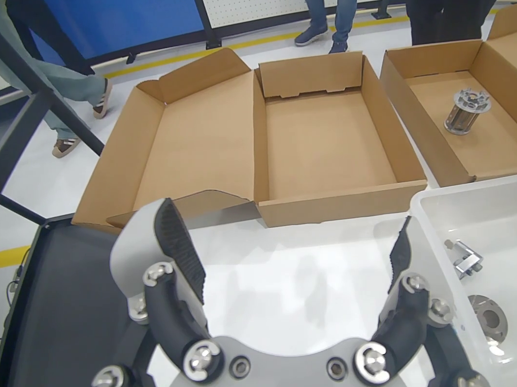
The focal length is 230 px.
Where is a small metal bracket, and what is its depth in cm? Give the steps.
Pixel: (469, 263)
Edge pixels: (459, 240), (473, 272)
Size in the image = sqrt((473 - 459)**2 + (272 - 240)**2) = 35 px
Actual size ~ 4.3 cm
Distance = focal length * actual size / size in the image = 230 * 4.3 / 35 = 28.3 cm
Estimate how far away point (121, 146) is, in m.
0.378
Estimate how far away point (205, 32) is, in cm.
167.8
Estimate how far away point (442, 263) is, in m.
0.208
